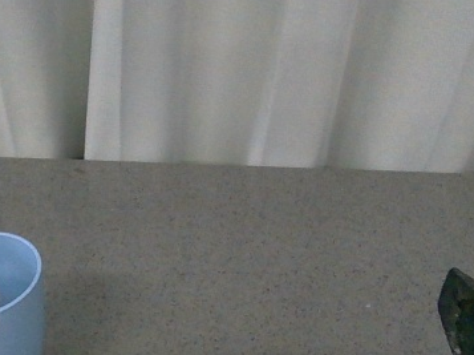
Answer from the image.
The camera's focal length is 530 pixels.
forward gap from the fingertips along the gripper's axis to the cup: 0.22 meters
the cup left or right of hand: Left
